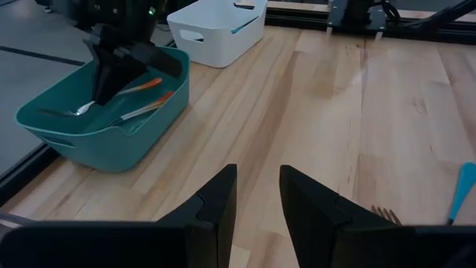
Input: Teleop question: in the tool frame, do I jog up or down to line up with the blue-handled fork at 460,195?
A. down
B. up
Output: A.
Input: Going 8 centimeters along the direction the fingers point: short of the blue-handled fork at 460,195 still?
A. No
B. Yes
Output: B.
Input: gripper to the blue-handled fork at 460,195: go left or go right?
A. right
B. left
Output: A.
